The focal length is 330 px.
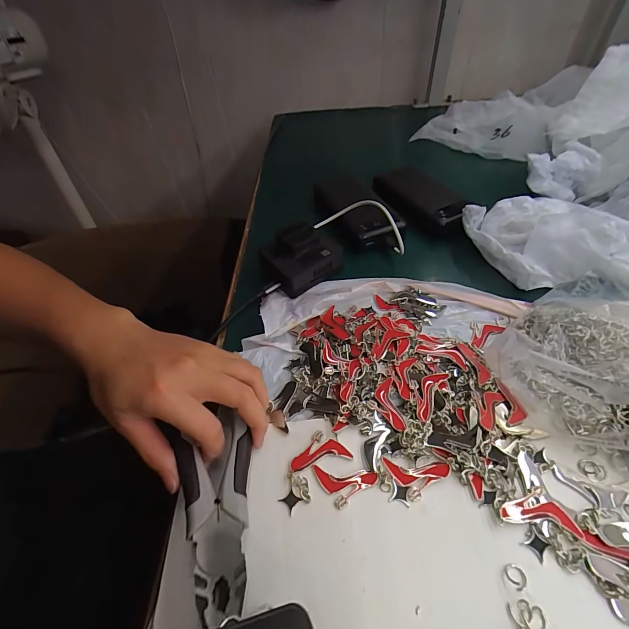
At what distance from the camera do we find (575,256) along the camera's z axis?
1.076 feet

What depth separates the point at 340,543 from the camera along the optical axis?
216mm

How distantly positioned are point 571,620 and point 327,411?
184mm

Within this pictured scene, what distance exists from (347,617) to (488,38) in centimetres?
96.1

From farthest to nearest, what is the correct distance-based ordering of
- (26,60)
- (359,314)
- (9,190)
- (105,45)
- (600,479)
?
(9,190)
(105,45)
(26,60)
(359,314)
(600,479)

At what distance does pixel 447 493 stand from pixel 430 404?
0.063 meters

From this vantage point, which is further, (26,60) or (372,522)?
(26,60)

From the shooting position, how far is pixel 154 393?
210mm

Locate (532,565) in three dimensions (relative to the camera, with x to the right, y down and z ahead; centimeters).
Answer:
(13.3, 15.3, 20.1)

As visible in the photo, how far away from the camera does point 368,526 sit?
0.222 meters

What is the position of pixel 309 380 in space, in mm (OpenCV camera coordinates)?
(-5, 59, 294)

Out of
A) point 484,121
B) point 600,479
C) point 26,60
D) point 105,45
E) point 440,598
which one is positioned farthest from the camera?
point 105,45

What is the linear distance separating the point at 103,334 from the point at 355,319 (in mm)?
221

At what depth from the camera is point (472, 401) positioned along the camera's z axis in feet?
0.878

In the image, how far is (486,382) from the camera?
0.914 feet

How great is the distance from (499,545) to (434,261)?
1.002 feet

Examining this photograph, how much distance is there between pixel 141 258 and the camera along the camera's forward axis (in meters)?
1.026

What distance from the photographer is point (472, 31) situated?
25.84 inches

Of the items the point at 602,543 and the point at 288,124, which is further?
the point at 288,124

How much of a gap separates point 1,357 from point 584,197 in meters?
0.713

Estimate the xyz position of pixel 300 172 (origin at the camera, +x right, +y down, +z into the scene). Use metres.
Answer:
(-0.044, -0.430, 0.992)

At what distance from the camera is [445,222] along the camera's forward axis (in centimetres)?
41.4

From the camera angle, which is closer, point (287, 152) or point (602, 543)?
point (602, 543)
